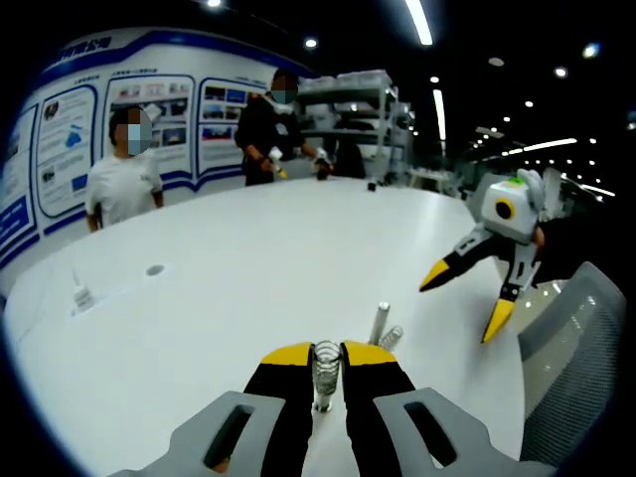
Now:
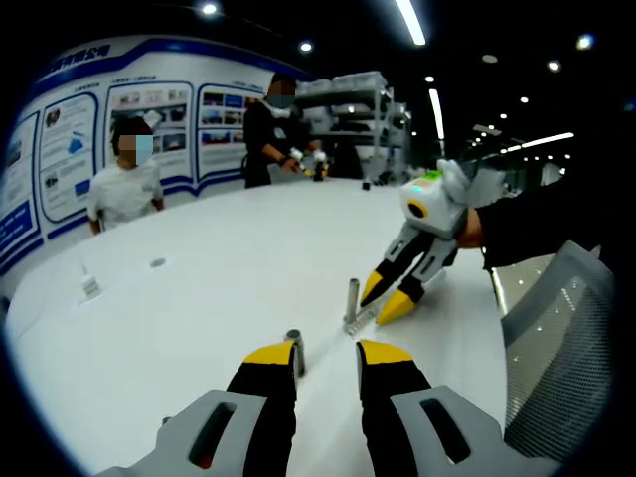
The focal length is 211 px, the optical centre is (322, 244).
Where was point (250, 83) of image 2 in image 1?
[253, 78]
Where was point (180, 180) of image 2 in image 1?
[180, 175]
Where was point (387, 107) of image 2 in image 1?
[391, 107]
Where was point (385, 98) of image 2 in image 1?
[389, 97]
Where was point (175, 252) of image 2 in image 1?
[174, 257]
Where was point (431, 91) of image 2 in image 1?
[435, 92]
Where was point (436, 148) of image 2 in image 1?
[438, 149]
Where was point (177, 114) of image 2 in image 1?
[178, 108]
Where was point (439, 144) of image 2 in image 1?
[441, 145]
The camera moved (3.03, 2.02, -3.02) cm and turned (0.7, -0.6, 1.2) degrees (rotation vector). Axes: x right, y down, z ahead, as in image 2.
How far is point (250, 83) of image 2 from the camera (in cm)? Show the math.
In image 1: (253, 78)
Lens distortion: too large to triangulate
Depth ≈ 193.6 cm
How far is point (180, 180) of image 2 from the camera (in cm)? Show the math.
In image 1: (180, 175)
Lens distortion: too large to triangulate
Depth ≈ 170.1 cm
